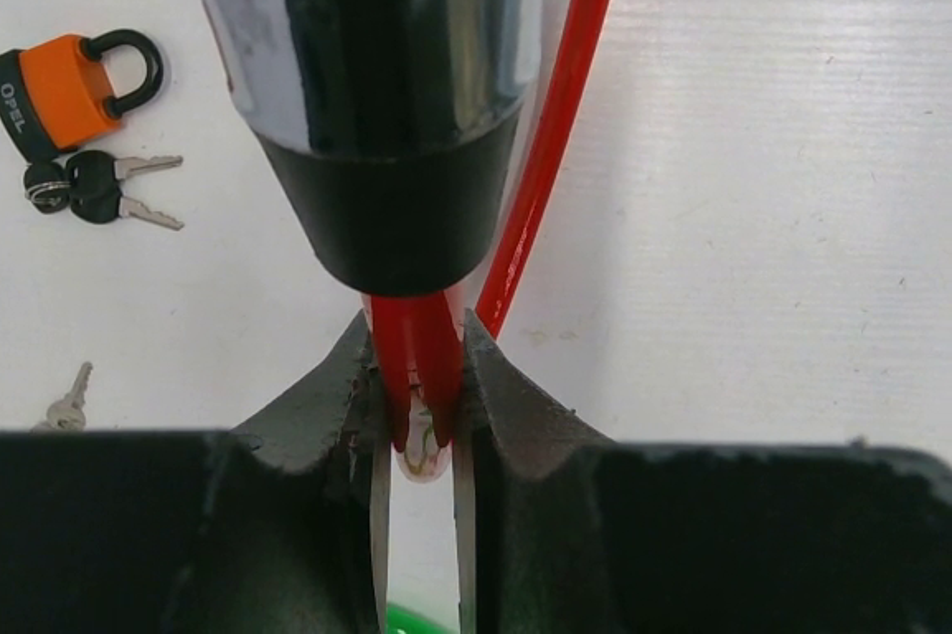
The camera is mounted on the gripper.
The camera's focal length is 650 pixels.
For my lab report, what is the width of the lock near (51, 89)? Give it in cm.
around 4.1 cm
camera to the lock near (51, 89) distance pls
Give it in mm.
around 265 mm
